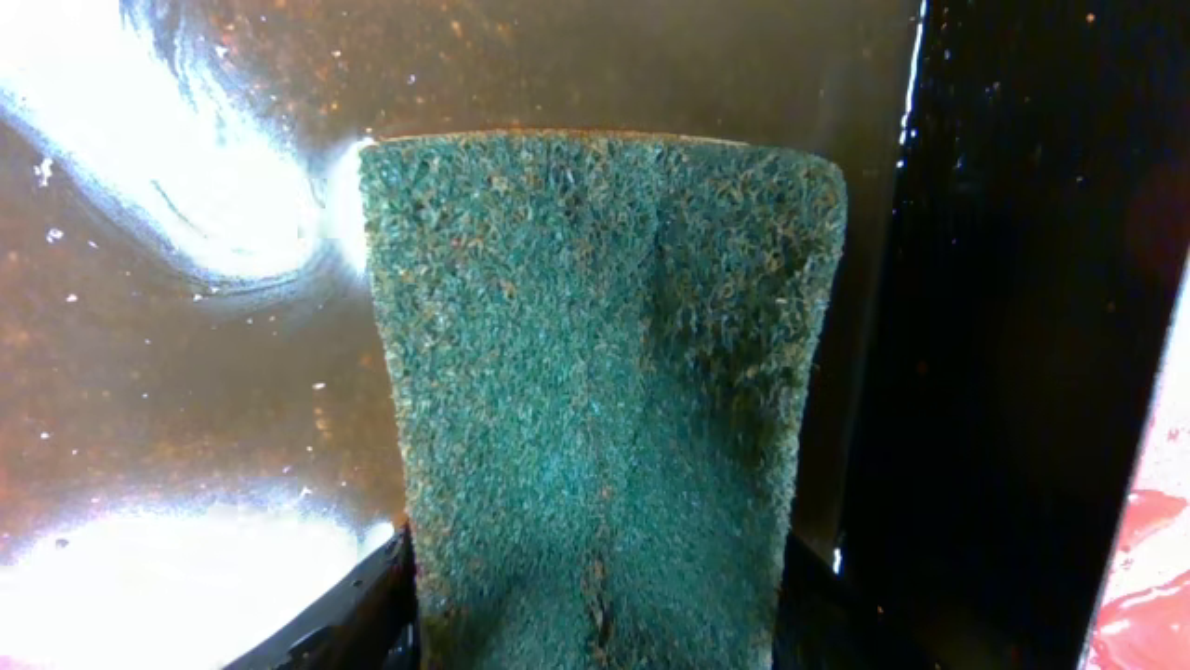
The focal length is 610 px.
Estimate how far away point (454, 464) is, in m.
0.07
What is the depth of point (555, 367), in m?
0.07
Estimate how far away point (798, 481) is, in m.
0.11
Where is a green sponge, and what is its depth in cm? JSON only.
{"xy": [595, 375], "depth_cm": 6.6}
